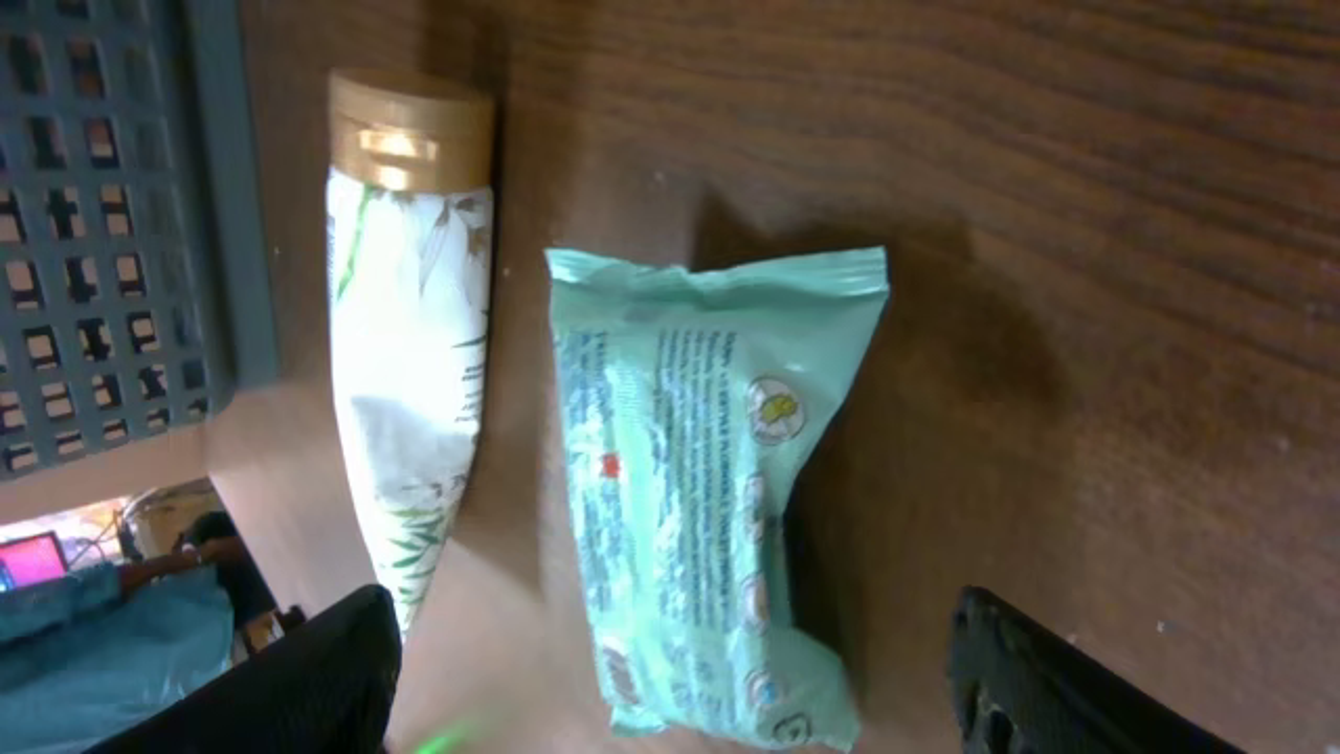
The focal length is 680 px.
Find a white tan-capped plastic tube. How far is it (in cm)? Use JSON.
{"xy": [411, 122], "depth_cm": 19.3}
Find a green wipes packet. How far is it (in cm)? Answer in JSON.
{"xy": [708, 357], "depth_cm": 13.0}
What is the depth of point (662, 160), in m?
0.171
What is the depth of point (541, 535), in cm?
25.4
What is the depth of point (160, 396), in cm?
42.7
